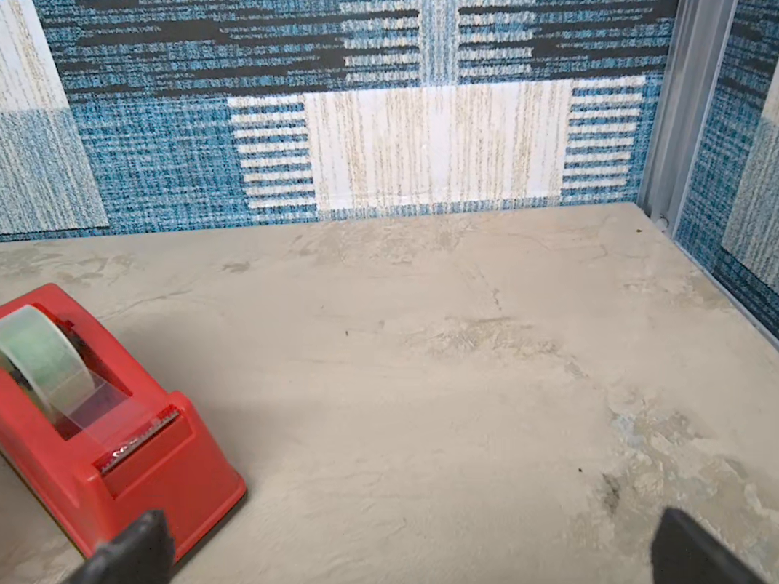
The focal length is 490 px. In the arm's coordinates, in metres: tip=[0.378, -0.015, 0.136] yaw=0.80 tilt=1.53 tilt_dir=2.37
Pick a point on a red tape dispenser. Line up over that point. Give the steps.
Red tape dispenser: at (84, 424)
Where the gripper would land: below the image
Error right in the image ≈ -0.143 m
Error up in the image ≈ 0.091 m
Image right, in the arm's axes = (cos(yaw), sin(yaw)) = (cos(0.80), sin(0.80)) = (0.697, 0.717)
Image up, in the arm's axes = (-sin(yaw), cos(yaw)) = (-0.717, 0.697)
Move = error right × image right + error up × image up = -0.143 × (0.697, 0.717) + 0.091 × (-0.717, 0.697) = (-0.165, -0.039) m
New position = tip + move = (0.378, -0.015) + (-0.165, -0.039) = (0.213, -0.054) m
Length of the move = √((-0.165)² + (-0.039)²) = 0.170 m
Lined up already (within 0.02 m)? 0.170 ≥ 0.02, so no
